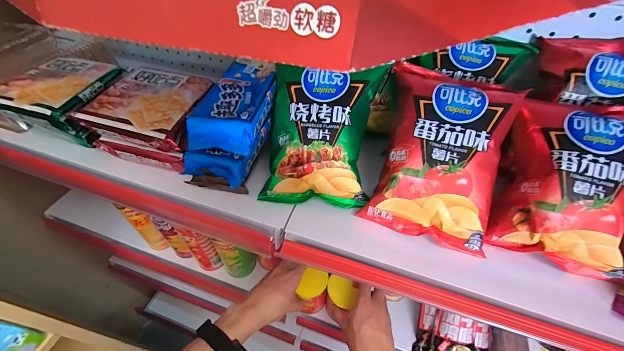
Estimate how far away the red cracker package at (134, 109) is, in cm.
36.7
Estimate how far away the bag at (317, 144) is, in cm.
33.2
